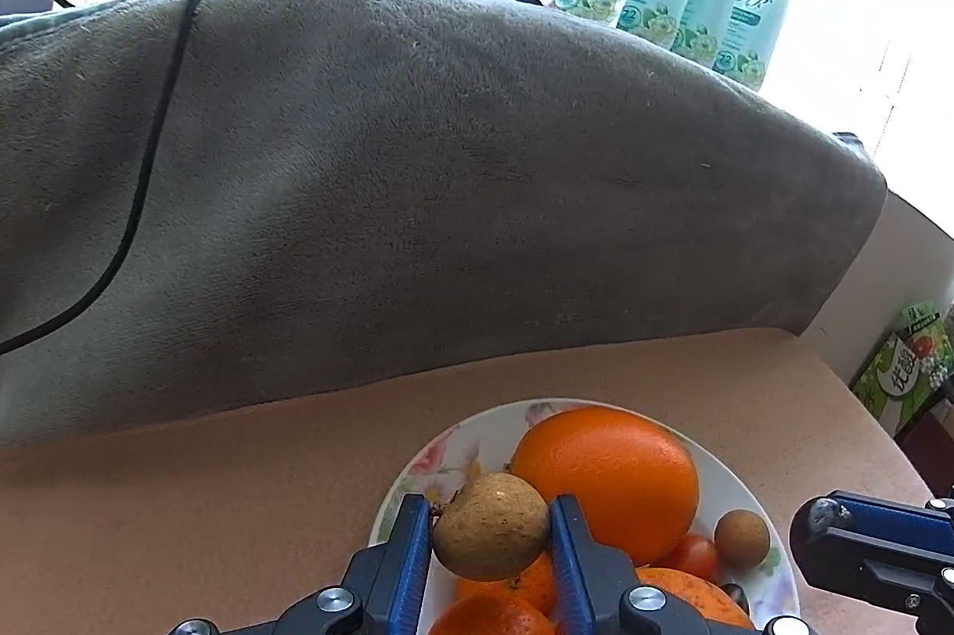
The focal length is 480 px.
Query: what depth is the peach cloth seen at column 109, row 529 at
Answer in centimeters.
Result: 15.1 centimeters
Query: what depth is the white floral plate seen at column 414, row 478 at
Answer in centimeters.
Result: 18.0 centimeters
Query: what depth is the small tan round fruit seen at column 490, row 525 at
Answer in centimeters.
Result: 10.8 centimeters
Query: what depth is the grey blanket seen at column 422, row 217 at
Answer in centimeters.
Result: 16.6 centimeters
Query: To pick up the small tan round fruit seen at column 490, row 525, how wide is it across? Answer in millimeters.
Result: 29 millimeters
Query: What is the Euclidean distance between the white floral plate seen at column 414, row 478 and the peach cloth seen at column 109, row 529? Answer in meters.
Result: 0.139 meters
